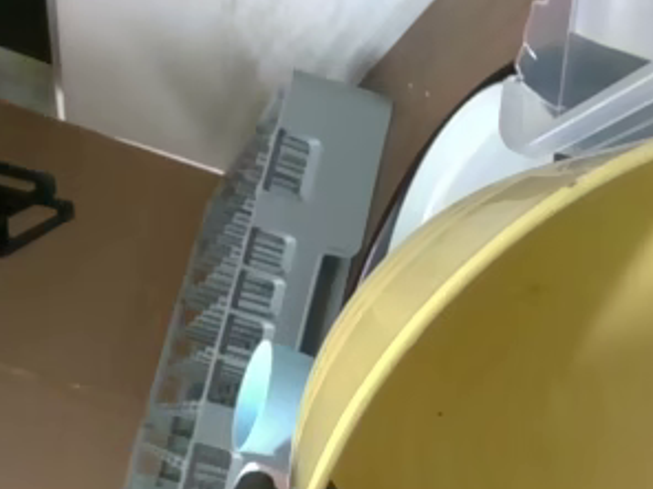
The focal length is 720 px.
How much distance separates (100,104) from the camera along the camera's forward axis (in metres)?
1.099

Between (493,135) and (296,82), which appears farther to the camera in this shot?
(296,82)

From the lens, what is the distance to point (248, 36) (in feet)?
2.670

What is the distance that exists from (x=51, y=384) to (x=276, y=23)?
66.6 centimetres

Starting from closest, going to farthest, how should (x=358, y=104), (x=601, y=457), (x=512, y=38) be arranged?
(x=601, y=457), (x=512, y=38), (x=358, y=104)

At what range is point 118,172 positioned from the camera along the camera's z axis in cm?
118.4

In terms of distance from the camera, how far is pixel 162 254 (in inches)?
46.19

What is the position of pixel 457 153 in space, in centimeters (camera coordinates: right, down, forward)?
(8.3, -5.8, 46.0)

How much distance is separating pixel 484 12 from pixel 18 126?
0.879 m

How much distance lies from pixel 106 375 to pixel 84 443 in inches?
4.25

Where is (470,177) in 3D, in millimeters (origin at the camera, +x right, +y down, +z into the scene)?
(89, -42, 449)

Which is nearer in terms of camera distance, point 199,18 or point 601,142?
point 601,142

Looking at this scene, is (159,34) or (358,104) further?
(159,34)

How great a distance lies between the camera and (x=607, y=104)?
162mm

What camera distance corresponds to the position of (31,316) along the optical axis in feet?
3.611

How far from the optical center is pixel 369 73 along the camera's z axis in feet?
2.710

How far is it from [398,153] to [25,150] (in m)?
0.770

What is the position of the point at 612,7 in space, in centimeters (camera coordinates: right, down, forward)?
(8.6, -7.2, 22.2)

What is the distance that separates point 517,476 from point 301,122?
1.772ft

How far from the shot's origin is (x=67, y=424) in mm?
1079

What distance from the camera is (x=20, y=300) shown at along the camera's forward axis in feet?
3.612

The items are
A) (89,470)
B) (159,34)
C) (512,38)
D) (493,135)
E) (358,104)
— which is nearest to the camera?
(493,135)

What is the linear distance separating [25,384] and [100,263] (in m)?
0.220
